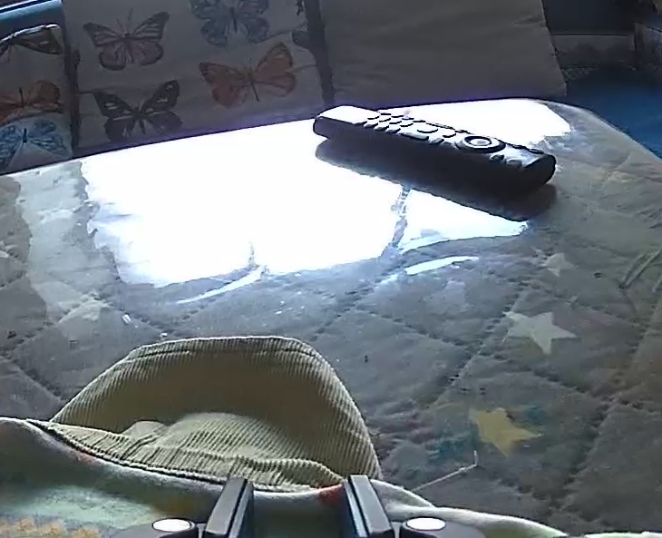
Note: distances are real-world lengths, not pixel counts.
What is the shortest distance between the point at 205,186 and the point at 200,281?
0.375 feet

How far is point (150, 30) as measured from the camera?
1.515m

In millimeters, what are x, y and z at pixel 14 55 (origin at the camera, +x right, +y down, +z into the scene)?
(-783, -555, 1508)

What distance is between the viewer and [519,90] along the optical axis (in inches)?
62.79

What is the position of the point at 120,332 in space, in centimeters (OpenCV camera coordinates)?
(-8.9, 2.6, 27.4)

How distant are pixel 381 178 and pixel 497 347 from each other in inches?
6.78

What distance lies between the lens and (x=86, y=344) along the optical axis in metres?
0.268

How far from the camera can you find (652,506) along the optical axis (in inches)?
6.86

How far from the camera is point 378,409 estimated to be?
8.75 inches

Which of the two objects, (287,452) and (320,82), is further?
(320,82)

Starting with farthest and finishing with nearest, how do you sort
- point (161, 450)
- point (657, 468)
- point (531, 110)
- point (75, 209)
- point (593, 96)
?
1. point (593, 96)
2. point (531, 110)
3. point (75, 209)
4. point (657, 468)
5. point (161, 450)

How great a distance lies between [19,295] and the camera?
309 mm

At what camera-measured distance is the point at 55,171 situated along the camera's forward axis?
460 mm

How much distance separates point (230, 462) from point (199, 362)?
0.196ft

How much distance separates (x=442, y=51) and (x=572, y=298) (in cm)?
143.4

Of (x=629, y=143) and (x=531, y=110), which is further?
(x=531, y=110)

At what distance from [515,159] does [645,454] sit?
0.211 m

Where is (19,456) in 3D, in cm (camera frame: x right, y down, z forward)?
(-8.3, 4.9, 16.1)

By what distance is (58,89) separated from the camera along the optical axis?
154.5 centimetres

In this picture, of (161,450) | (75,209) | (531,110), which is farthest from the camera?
(531,110)

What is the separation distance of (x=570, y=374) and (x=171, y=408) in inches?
5.50

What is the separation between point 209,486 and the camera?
5.90 inches

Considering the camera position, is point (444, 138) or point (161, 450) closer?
point (161, 450)
